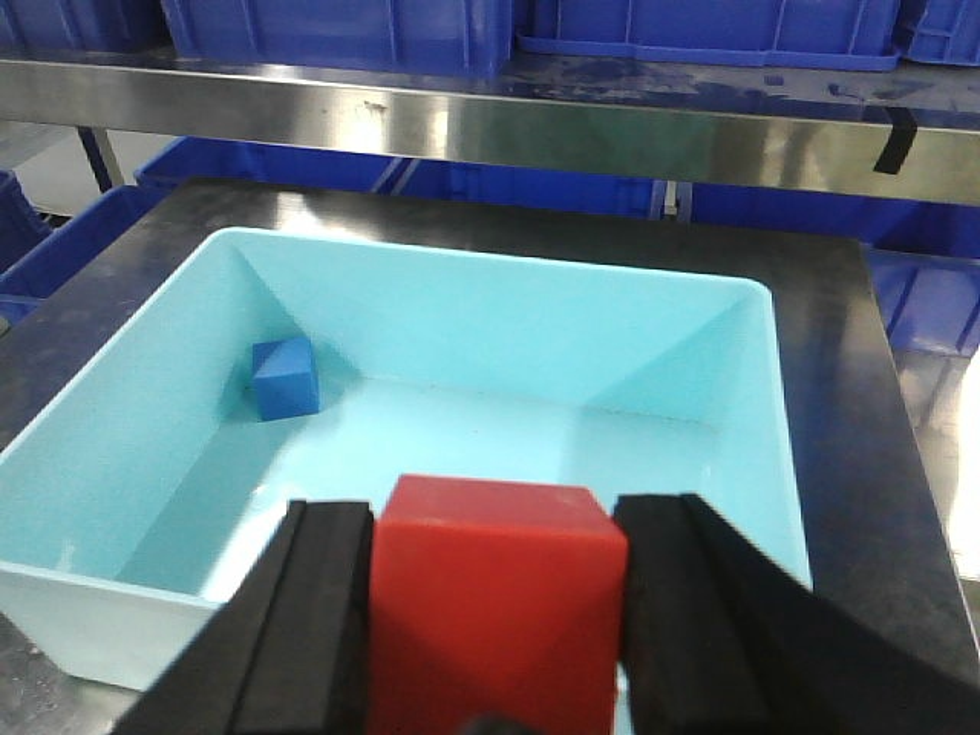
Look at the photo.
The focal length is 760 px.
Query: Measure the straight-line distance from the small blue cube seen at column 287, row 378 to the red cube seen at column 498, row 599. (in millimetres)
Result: 368
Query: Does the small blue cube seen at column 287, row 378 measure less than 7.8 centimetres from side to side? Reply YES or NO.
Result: YES.
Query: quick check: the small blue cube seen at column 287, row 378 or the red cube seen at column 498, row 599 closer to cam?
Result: red cube
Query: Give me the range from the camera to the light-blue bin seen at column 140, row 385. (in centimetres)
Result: 38.4
